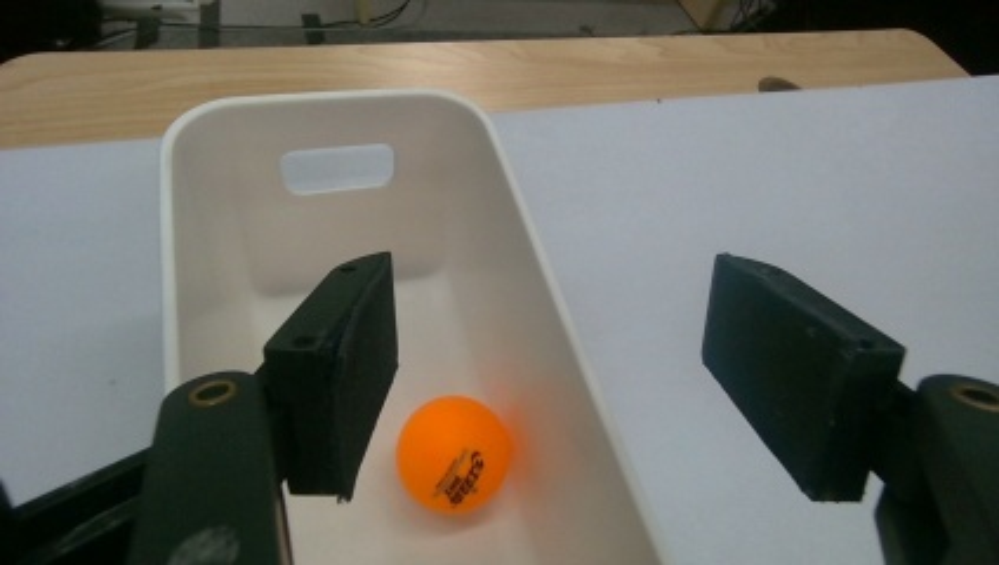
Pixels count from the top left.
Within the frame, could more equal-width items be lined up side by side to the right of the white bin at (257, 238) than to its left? yes
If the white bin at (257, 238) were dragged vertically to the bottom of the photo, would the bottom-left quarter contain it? yes
